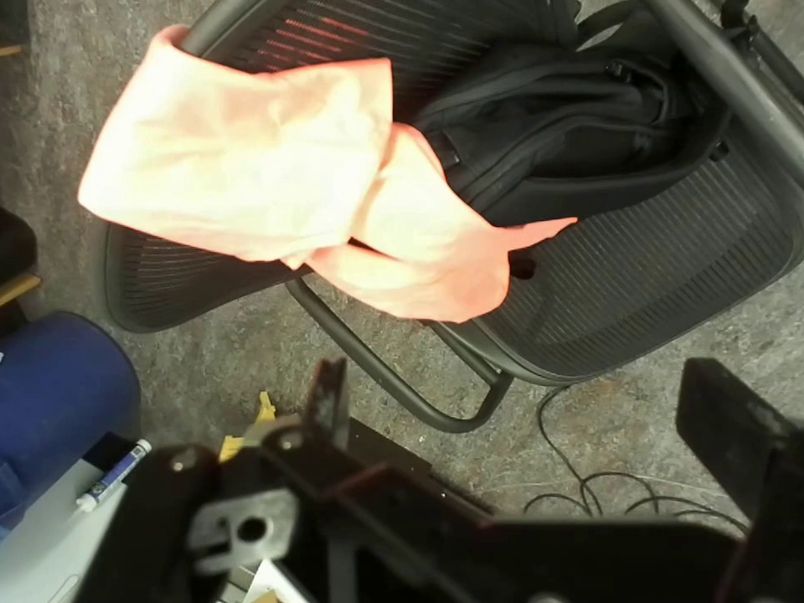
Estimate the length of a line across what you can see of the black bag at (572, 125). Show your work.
Physical size ≈ 14.8 cm
Edge pixels: (563, 48), (583, 217)
Apparent size = √((583 - 563)² + (217 - 48)²) = 170 px
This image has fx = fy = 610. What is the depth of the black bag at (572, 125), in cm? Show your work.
Depth = focal length × physical size / apparent size = 610 × 14.8 / 170 = 53.1 cm
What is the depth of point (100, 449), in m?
2.586
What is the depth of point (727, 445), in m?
0.136
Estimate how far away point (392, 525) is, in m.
0.086
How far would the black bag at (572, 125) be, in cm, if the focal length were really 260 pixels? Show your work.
Depth = focal length × physical size / apparent size = 260 × 14.8 / 170 = 22.6 cm
